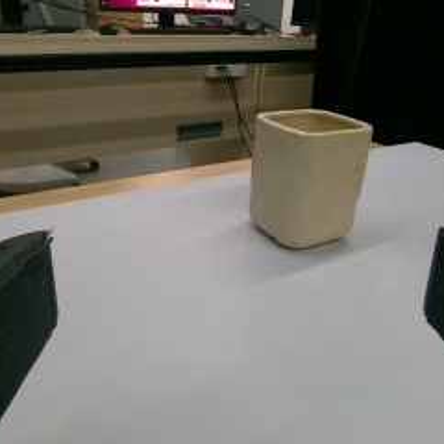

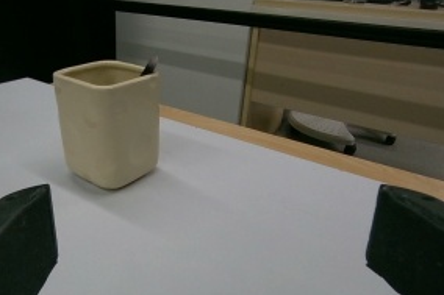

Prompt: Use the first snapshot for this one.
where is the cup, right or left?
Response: Right

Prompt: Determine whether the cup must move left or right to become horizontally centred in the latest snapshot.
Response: Right

